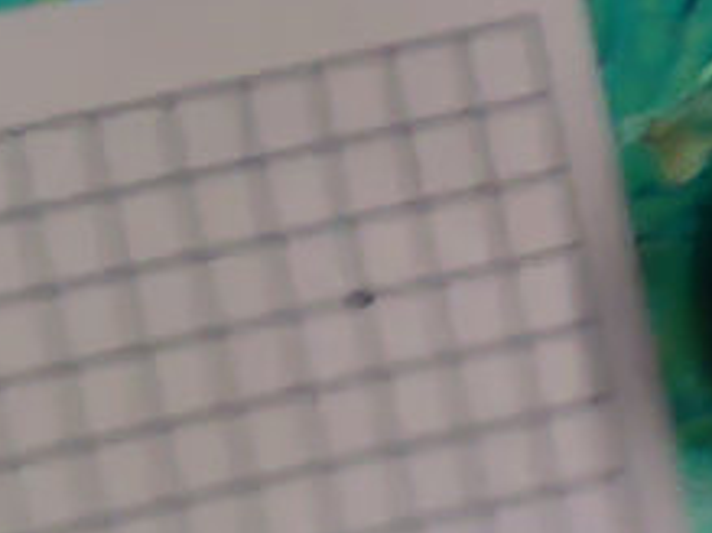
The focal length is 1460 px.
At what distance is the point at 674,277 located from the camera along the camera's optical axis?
451 millimetres

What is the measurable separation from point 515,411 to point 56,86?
17.0 centimetres

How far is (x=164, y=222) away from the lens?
456 millimetres

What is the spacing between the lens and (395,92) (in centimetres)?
45.0

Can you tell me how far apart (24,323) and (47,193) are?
0.131 feet

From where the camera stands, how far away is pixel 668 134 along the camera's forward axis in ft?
1.47

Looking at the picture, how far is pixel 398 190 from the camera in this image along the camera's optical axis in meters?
0.45

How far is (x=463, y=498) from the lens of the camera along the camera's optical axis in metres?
0.46

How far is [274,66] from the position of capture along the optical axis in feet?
1.48

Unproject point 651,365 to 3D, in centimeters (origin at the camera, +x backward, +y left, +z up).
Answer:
(-45.4, -9.2, -3.1)

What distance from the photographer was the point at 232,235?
456mm

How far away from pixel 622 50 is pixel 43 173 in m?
0.18

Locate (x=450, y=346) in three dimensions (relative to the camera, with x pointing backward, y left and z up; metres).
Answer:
(-0.456, -0.029, -0.025)

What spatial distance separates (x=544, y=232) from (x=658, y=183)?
0.127ft

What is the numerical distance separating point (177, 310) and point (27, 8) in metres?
0.10

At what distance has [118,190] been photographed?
0.46 metres

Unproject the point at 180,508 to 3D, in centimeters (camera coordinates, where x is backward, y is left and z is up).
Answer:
(-46.3, 5.3, -7.4)

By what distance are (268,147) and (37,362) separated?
0.312 feet
